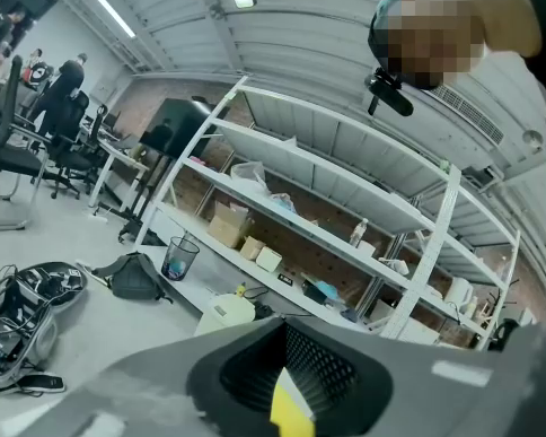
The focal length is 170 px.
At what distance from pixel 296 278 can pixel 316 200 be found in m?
0.766

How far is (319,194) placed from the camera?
5.175 feet

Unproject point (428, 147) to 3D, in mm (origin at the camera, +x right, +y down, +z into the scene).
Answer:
(1647, -796, 1376)

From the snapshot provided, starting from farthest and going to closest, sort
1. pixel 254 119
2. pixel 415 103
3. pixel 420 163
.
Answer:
pixel 254 119, pixel 415 103, pixel 420 163

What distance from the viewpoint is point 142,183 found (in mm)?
1644

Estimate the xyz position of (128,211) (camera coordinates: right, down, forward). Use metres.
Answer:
(-1.819, -0.112, 1.781)

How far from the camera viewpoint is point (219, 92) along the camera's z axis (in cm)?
209.6

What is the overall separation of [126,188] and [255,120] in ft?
6.496

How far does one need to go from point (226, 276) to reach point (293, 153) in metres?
1.239

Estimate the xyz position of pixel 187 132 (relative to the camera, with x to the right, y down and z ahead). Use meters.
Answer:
(-0.852, -0.869, 1.531)

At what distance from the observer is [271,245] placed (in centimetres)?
161.2

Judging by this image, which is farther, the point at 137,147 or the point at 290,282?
the point at 137,147

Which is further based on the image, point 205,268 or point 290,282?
point 205,268

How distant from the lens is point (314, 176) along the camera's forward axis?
133.2 centimetres

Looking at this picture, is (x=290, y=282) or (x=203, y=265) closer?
(x=290, y=282)

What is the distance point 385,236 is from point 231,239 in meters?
1.378

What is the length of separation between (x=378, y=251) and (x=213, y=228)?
1.449 meters

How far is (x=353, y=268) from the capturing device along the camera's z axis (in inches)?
56.91

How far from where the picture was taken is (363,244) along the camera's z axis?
0.946 m

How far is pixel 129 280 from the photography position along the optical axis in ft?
2.766

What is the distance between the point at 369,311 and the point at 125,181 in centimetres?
341.6

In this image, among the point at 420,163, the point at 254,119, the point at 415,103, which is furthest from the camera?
the point at 254,119

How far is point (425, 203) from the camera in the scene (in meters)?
1.311
